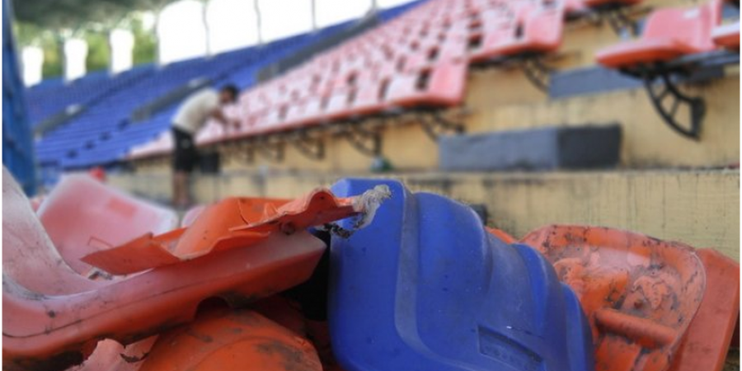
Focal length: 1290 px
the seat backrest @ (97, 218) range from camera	11.9 feet
